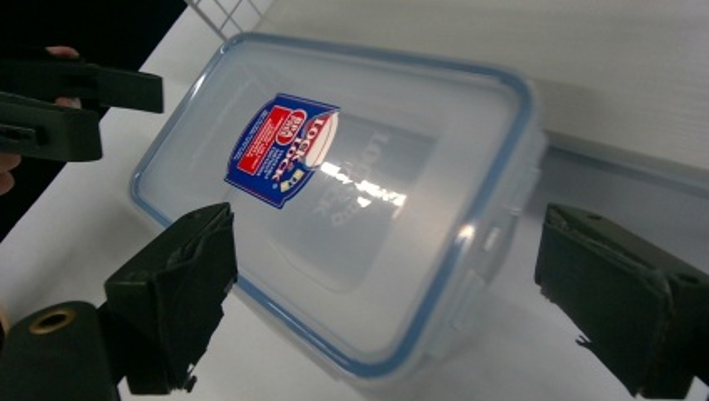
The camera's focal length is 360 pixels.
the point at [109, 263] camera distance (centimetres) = 29.8
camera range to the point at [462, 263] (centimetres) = 11.5
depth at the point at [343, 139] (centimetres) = 15.0
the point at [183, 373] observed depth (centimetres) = 6.8
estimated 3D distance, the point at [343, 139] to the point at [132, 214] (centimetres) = 24.9
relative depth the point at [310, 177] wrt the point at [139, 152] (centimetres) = -19.7
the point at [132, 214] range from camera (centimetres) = 31.1
